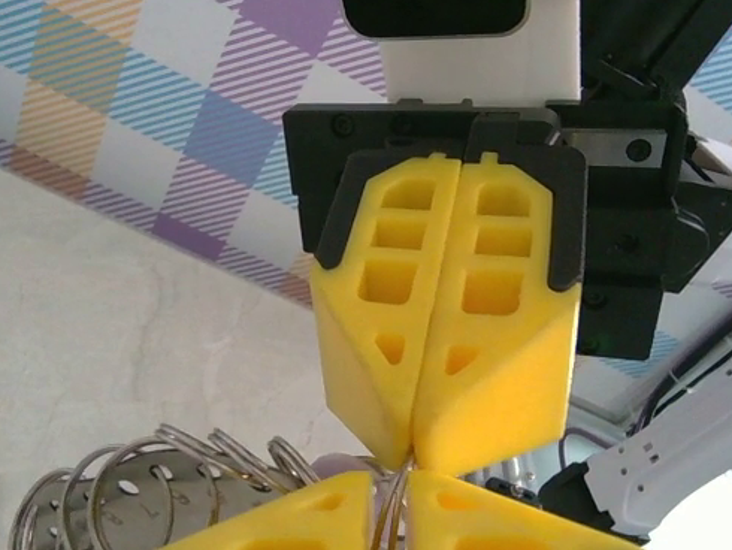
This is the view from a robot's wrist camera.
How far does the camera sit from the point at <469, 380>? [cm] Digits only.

9

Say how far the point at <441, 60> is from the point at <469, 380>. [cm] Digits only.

9

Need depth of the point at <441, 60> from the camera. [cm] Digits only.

15

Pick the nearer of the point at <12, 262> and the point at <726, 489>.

point at <12, 262>

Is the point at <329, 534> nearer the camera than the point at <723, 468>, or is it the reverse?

point at <329, 534>

